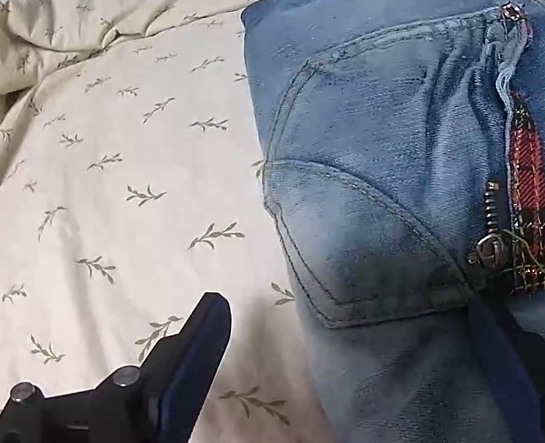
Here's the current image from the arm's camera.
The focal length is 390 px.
Which is closest to the camera between the spot at <158, 245> and the cream sheet near <94, 173>?
A) the spot at <158, 245> B) the cream sheet near <94, 173>
A) the spot at <158, 245>
How far off is the cream sheet near <94, 173> from the spot at <288, 108>?
A) 24.4 cm B) 14.1 cm C) 42.2 cm D) 8.2 cm
B) 14.1 cm
Compute the depth of the spot at <288, 108> in camera coordinates.
A) 15.0 cm B) 9.3 cm
A) 15.0 cm
What's the depth to the folded pants near <474, 205>?
A) 5.9 cm B) 11.2 cm
B) 11.2 cm
How far from the camera would you say the spot at <161, 95> is?
A) 12.1 cm B) 53.8 cm C) 25.5 cm D) 5.7 cm
C) 25.5 cm
Give an estimate of the distance between the folded pants near <474, 205> and the spot at <66, 54>.
A) 38.7 cm B) 54.4 cm
A) 38.7 cm
